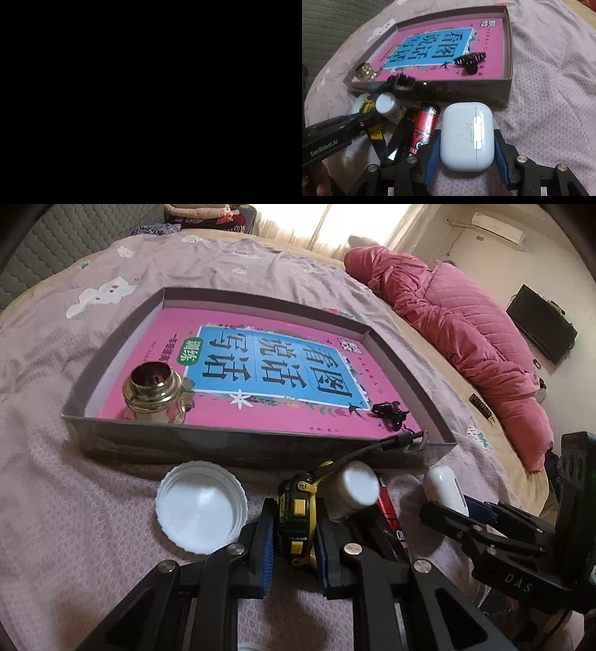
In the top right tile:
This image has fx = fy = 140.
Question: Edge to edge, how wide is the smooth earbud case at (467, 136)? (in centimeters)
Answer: 4.2

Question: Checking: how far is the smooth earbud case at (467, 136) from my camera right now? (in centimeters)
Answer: 10.2

